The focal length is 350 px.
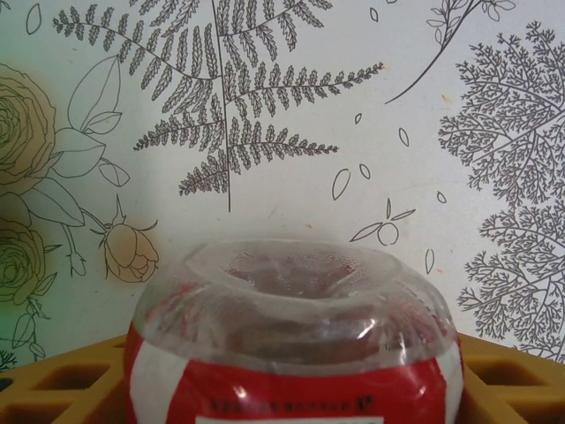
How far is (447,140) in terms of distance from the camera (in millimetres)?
104

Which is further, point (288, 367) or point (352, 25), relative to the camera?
point (352, 25)

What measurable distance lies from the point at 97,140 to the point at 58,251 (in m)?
0.037

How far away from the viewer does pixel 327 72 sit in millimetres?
104

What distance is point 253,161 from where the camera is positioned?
0.105m

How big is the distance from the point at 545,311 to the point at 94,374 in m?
0.124

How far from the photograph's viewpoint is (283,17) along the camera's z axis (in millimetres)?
104

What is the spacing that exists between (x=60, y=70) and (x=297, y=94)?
73 mm

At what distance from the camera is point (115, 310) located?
0.108 m

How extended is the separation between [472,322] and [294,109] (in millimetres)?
85

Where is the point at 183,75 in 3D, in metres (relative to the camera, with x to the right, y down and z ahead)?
(-0.029, -0.041, 0.105)

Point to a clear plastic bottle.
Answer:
[291, 353]

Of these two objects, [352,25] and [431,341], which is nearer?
[431,341]

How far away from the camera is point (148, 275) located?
10.8 centimetres

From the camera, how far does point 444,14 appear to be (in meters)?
0.102

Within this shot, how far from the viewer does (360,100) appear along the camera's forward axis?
4.09 inches

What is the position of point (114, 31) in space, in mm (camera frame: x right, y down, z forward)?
(-50, -55, 105)
